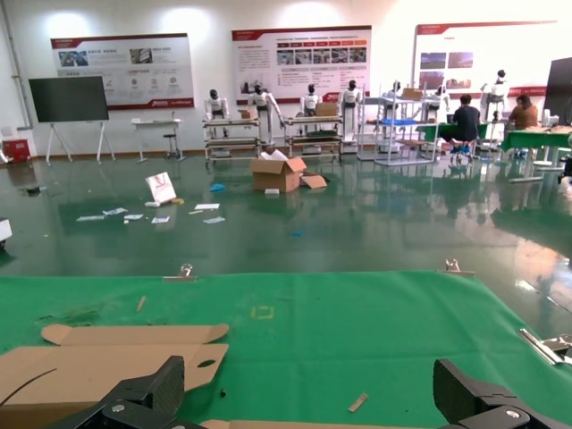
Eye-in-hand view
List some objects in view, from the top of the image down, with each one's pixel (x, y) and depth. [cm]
- white wall poster: [284, 62], 634.0 cm
- white wall poster: [141, 71], 617.4 cm
- brown cardboard box: [409, 94], 599.6 cm
- black television screen: [79, 98], 619.4 cm
- white humanoid robot: [349, 100], 651.7 cm
- white humanoid robot: [309, 102], 649.1 cm
- white humanoid robot: [264, 103], 643.2 cm
- white humanoid robot: [215, 106], 643.5 cm
- brown cardboard box: [323, 109], 647.9 cm
- brown cardboard box: [246, 113], 628.3 cm
- white desk: [138, 124], 645.4 cm
- red box: [18, 150], 612.9 cm
- brown cardboard box: [283, 176], 415.4 cm
- small cardboard scrap: [161, 187], 383.8 cm
- brown cardboard box: [52, 384], 41.9 cm

